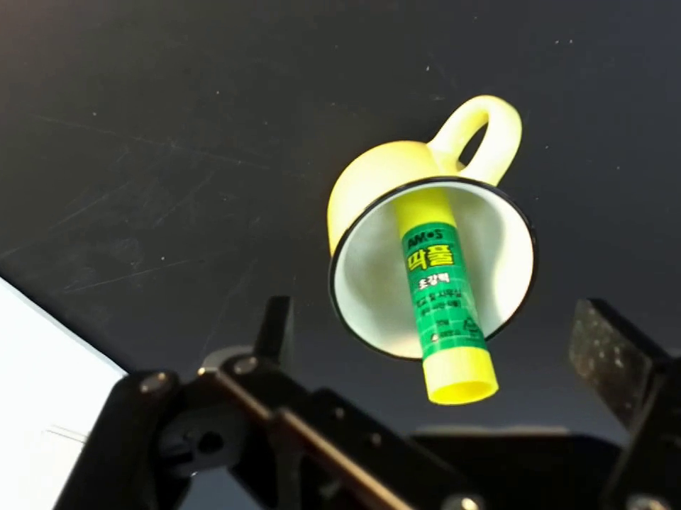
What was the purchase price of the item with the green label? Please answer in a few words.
The photo cannot show that.
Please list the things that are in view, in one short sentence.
A cup with a handle, a glue stick, a dark surface, a white object at the left edge and parts of a black gripper are in view.
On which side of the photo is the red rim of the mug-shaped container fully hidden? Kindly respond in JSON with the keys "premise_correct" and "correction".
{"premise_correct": false, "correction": "The rim is black rather than red, and it is plainly visible."}
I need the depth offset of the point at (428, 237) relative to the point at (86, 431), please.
-0.118 m
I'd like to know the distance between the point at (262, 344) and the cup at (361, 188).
0.137 m
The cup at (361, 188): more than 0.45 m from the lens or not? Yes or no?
No
